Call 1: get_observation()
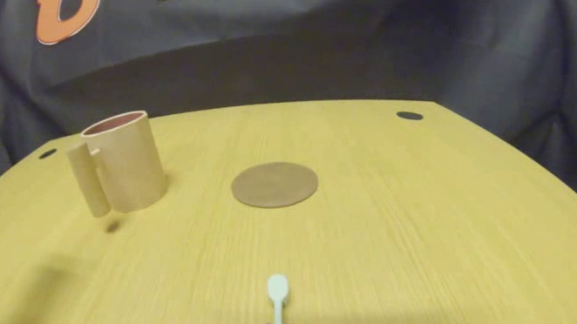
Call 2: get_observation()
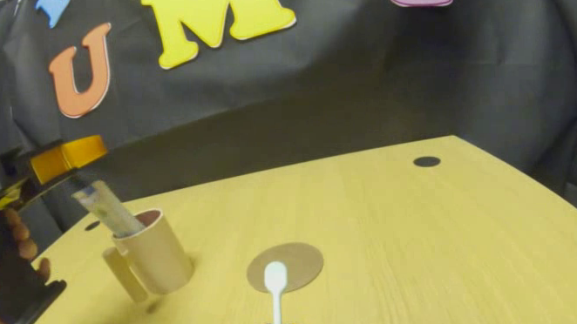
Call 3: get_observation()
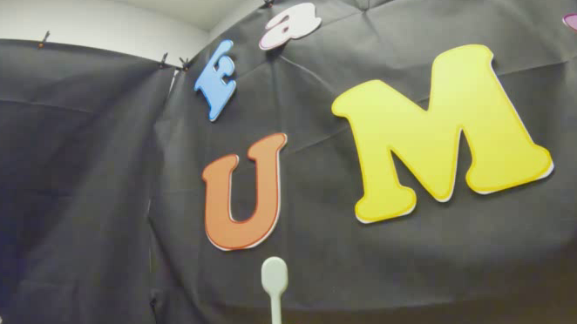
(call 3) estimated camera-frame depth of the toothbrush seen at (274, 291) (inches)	5.5
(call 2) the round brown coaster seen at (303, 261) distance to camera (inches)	11.9
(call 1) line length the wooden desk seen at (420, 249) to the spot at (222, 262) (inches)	6.0
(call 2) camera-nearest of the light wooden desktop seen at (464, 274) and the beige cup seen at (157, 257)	light wooden desktop
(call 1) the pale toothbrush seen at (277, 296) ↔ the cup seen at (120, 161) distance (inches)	8.2
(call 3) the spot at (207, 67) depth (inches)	46.1
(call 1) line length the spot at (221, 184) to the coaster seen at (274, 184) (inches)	2.4
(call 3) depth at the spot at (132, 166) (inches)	43.1
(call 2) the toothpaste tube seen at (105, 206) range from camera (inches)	9.9
